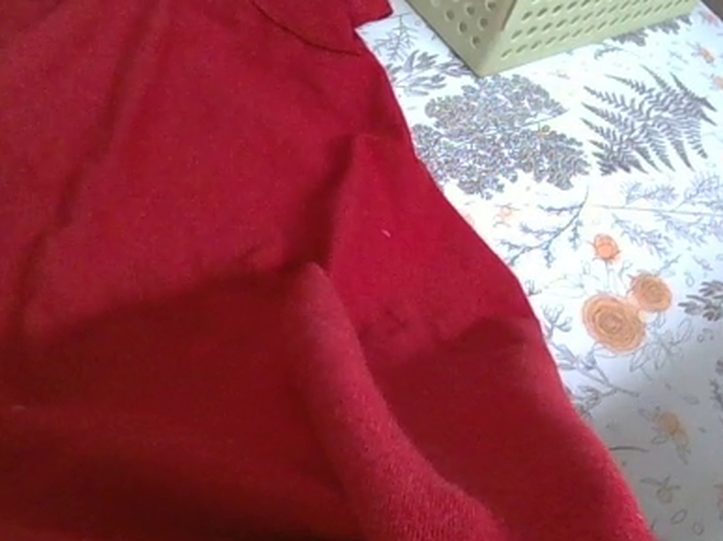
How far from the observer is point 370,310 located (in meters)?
0.350

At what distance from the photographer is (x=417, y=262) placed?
378 mm

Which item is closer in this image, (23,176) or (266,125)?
(23,176)

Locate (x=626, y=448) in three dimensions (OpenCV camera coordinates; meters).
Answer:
(0.137, 0.092, 0.360)

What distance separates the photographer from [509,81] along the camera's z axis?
514mm

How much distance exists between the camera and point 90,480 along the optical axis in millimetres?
275

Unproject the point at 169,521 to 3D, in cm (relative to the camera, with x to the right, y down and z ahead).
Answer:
(-7.0, 9.3, 27.0)

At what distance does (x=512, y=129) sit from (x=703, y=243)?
14.8 cm

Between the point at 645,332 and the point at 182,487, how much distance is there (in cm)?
27.2

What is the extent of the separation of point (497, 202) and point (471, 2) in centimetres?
13.7

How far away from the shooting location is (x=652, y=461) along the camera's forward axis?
359 millimetres

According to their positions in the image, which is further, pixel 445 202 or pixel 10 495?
pixel 445 202

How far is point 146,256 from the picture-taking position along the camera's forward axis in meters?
0.349

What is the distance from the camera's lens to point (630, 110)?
0.529m

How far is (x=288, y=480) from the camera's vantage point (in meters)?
0.275

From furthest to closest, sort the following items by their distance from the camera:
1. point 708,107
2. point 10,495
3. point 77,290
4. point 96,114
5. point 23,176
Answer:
1. point 708,107
2. point 96,114
3. point 23,176
4. point 77,290
5. point 10,495

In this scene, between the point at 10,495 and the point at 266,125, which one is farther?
the point at 266,125

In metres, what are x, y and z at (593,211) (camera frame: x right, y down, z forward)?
(0.148, -0.038, 0.457)

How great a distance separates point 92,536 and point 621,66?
491 mm

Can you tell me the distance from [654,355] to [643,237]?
89mm

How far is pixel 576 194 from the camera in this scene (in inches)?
18.18

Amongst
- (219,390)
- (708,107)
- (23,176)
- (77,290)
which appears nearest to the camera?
(219,390)

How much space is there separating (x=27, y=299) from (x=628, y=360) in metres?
0.301
